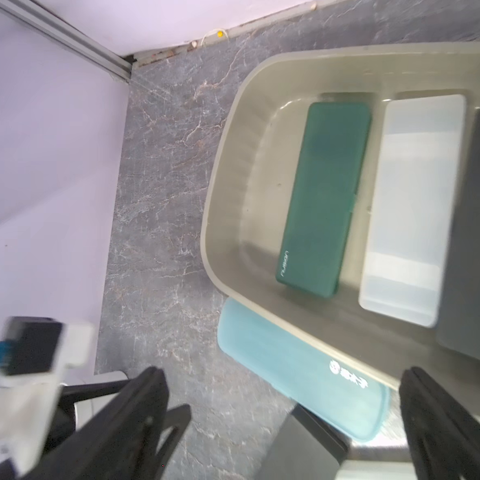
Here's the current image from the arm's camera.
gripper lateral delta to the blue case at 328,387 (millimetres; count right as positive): 50
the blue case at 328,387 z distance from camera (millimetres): 287
